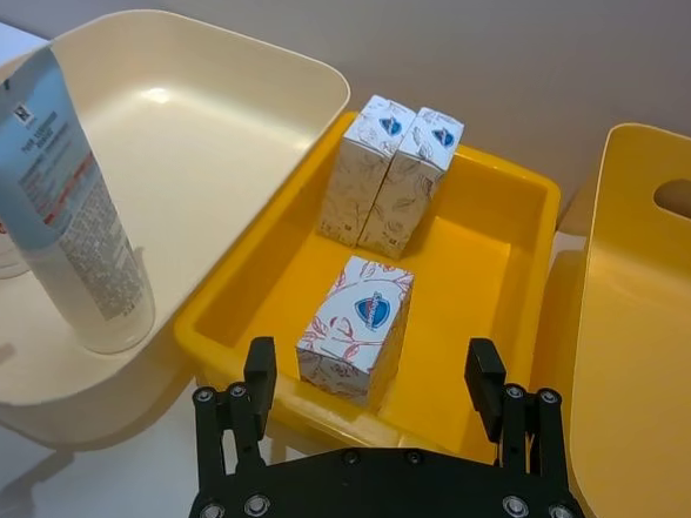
Prompt: If I'm looking through this camera, how far away is the lone carton at (353, 331), in centimetres? Round it. Just the number.
Response: 21

Prompt: camera to the surface at (431, 0) distance pls
Measure in centimetres. Round it. Just the number.
Response: 34

Prompt: Quick one: the surface at (261, 287) nearer the lens than the surface at (296, 488)?
Response: No.

Prompt: am i right that the surface at (301, 126) is further from camera than the surface at (389, 169)
Response: Yes.

Prompt: How far does the surface at (373, 108) lie from the point of view of this shot, in centimetres? Round it. Just the number.
Response: 32

Prompt: What's the 3D distance the surface at (431, 0) to the lone carton at (353, 331), in centimetres? Round it. Just the number.
Response: 26

